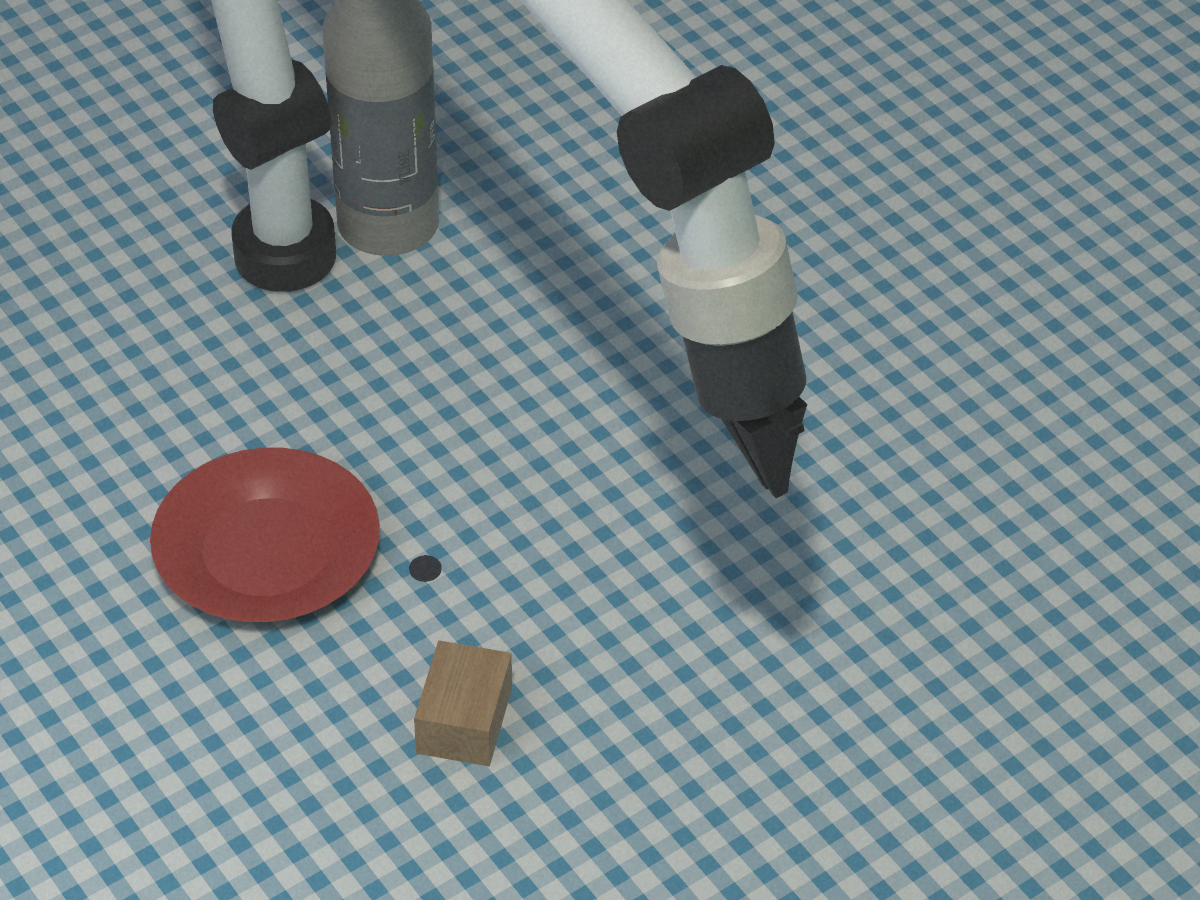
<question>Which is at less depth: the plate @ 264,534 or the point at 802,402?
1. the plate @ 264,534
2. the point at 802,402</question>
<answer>2</answer>
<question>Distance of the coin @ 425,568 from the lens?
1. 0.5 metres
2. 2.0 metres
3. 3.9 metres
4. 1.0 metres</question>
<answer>2</answer>
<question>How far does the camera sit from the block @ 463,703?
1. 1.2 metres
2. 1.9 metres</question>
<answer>2</answer>
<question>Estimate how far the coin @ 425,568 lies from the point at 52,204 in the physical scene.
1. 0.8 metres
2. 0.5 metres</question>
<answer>2</answer>
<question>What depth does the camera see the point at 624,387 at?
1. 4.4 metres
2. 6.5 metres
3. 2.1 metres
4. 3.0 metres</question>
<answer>3</answer>
